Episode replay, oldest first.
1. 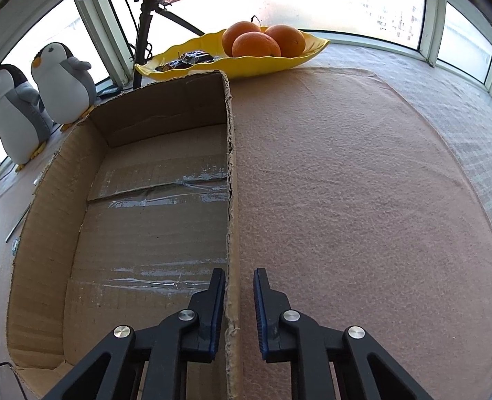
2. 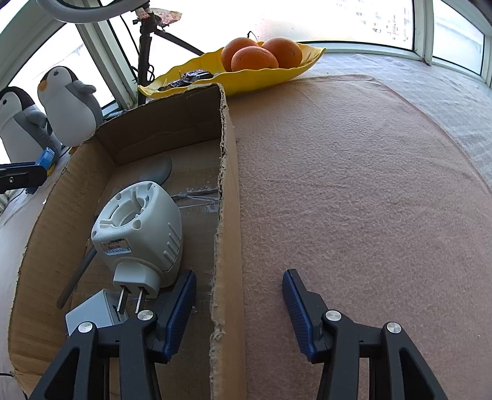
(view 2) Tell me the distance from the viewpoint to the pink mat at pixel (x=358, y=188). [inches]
Its depth is about 6.0 inches.
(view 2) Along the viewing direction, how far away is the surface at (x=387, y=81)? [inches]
I'd estimate 10.9 inches.
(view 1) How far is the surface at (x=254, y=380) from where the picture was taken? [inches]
The depth is 3.8 inches.
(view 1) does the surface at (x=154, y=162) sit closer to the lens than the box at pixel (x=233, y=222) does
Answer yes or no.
no
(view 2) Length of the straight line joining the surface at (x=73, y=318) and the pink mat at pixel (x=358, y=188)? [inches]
About 9.2 inches, straight-line.
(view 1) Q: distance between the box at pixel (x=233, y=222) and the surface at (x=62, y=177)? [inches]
7.2 inches
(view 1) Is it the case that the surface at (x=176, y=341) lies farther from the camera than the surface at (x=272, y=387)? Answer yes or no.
no
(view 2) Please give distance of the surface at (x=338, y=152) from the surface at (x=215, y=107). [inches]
About 4.8 inches.
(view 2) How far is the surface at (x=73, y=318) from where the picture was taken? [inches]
That's 3.7 inches.
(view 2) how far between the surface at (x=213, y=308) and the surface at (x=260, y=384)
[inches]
2.8 inches or so.
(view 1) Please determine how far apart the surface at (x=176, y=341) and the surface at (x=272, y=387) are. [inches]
About 3.3 inches apart.
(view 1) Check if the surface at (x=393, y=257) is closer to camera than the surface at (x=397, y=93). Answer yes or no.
yes
